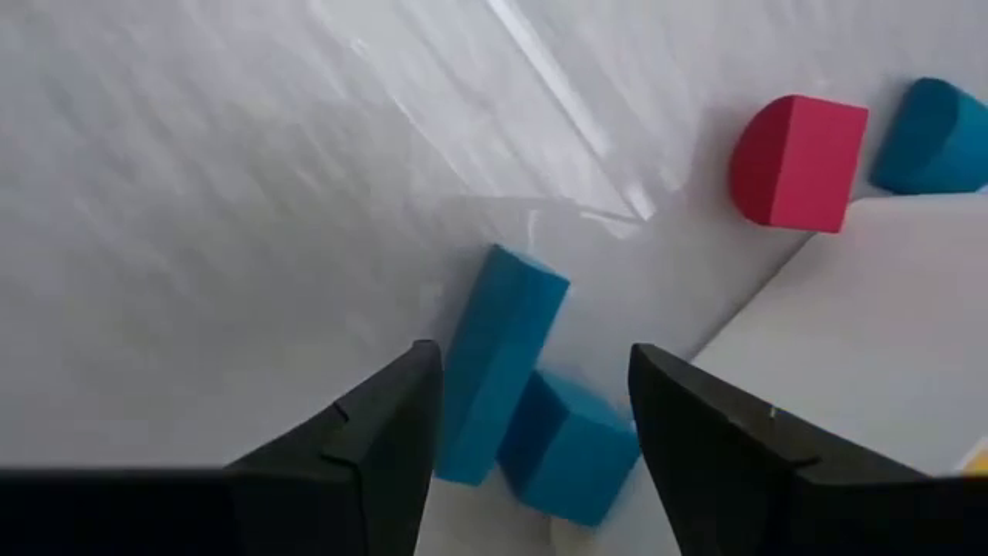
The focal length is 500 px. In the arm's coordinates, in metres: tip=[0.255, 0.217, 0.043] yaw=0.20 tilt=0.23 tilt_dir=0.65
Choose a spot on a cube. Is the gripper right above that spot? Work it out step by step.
Cube: at (575, 448)
Going straight down, the gripper lands at: (511, 326)
Offset right in the image ~ 0.018 m
Offset up in the image ~ -0.037 m
Image right, in the arm's axes = (cos(yaw), sin(yaw)) = (cos(0.20), sin(0.20)) = (0.980, 0.199)
Image up, in the arm's axes = (-sin(yaw), cos(yaw)) = (-0.199, 0.980)
Move = offset right * image right + offset up * image up = 0.018 * (0.980, 0.199) + (-0.037) * (-0.199, 0.980) = (0.025, -0.033) m
Target = tip + move = (0.255, 0.217) + (0.025, -0.033) = (0.280, 0.184) m
Distance to move = sqrt(0.025**2 + (-0.033)**2) = 0.041 m
Lined up (within 0.02 m)? 0.041 >= 0.02, so no
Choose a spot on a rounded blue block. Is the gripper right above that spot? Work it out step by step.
Rounded blue block: at (934, 132)
Going straight down, the gripper lands at: (511, 326)
Offset right in the image ~ 0.150 m
Offset up in the image ~ 0.050 m
Image right, in the arm's axes = (cos(yaw), sin(yaw)) = (cos(0.20), sin(0.20)) = (0.980, 0.199)
Image up, in the arm's axes = (-sin(yaw), cos(yaw)) = (-0.199, 0.980)
Move = offset right * image right + offset up * image up = 0.150 * (0.980, 0.199) + 0.050 * (-0.199, 0.980) = (0.137, 0.079) m
Target = tip + move = (0.255, 0.217) + (0.137, 0.079) = (0.392, 0.296) m
Distance to move = sqrt(0.137**2 + 0.079**2) = 0.158 m
Lined up (within 0.02 m)? 0.158 >= 0.02, so no
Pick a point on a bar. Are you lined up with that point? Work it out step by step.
Bar: at (497, 363)
Going straight down, the gripper lands at: (511, 326)
Offset right in the image ~ -0.004 m
Offset up in the image ~ -0.010 m
Image right, in the arm's axes = (cos(yaw), sin(yaw)) = (cos(0.20), sin(0.20)) = (0.980, 0.199)
Image up, in the arm's axes = (-sin(yaw), cos(yaw)) = (-0.199, 0.980)
Move = offset right * image right + offset up * image up = -0.004 * (0.980, 0.199) + (-0.010) * (-0.199, 0.980) = (-0.002, -0.011) m
Target = tip + move = (0.255, 0.217) + (-0.002, -0.011) = (0.253, 0.206) m
Distance to move = sqrt((-0.002)**2 + (-0.011)**2) = 0.011 m
Lined up (within 0.02 m)? 0.011 < 0.02, so yes
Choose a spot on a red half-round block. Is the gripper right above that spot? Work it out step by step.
Red half-round block: at (795, 162)
Going straight down, the gripper lands at: (511, 326)
Offset right in the image ~ 0.088 m
Offset up in the image ~ 0.040 m
Image right, in the arm's axes = (cos(yaw), sin(yaw)) = (cos(0.20), sin(0.20)) = (0.980, 0.199)
Image up, in the arm's axes = (-sin(yaw), cos(yaw)) = (-0.199, 0.980)
Move = offset right * image right + offset up * image up = 0.088 * (0.980, 0.199) + 0.040 * (-0.199, 0.980) = (0.078, 0.057) m
Target = tip + move = (0.255, 0.217) + (0.078, 0.057) = (0.333, 0.274) m
Distance to move = sqrt(0.078**2 + 0.057**2) = 0.097 m
Lined up (within 0.02 m)? 0.097 >= 0.02, so no
